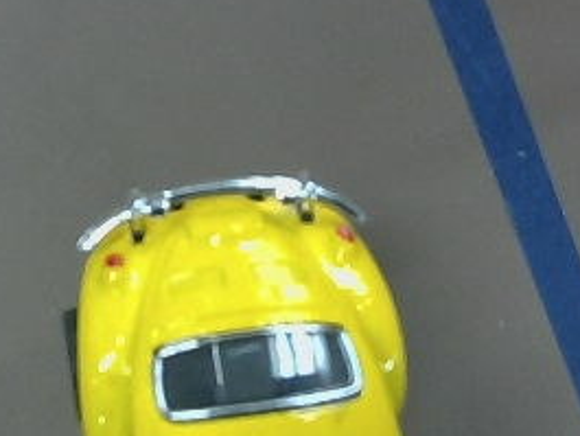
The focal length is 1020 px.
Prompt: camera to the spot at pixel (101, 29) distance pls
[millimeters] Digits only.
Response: 182

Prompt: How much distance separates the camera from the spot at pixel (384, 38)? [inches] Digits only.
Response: 7.6

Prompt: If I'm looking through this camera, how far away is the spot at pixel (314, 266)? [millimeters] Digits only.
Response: 144

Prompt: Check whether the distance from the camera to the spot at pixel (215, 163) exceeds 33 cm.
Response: Nope.

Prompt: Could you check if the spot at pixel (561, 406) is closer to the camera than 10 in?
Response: Yep.

